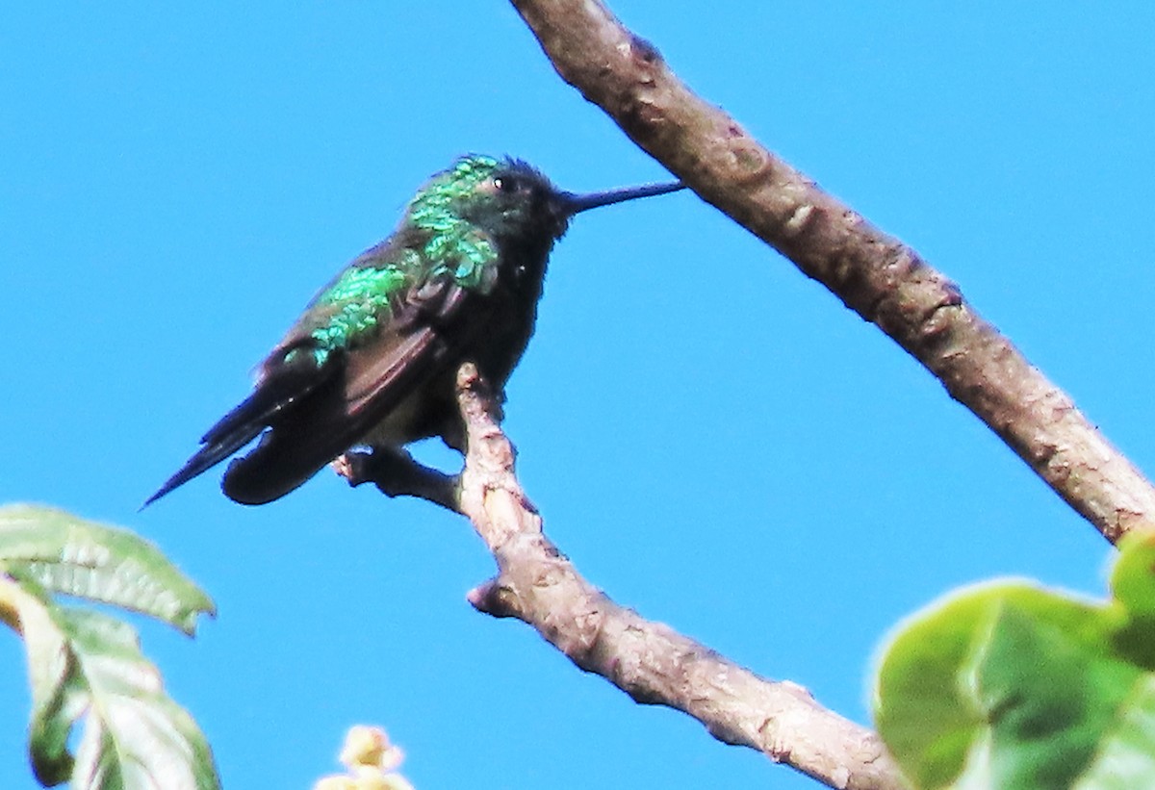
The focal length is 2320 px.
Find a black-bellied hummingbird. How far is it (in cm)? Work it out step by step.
Position in the image: (399, 330)
Edges: (150, 501), (681, 188)
Size in pixels = √((681 - 150)² + (501 - 188)²) = 616 px
Real size ≈ 9.4 cm
Distance from the camera = focal length · real size / size in pixels = 2320 · 9.4 / 616 = 35.4 cm
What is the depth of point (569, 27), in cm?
18.0
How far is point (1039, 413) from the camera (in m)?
0.18
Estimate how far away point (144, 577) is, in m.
0.17
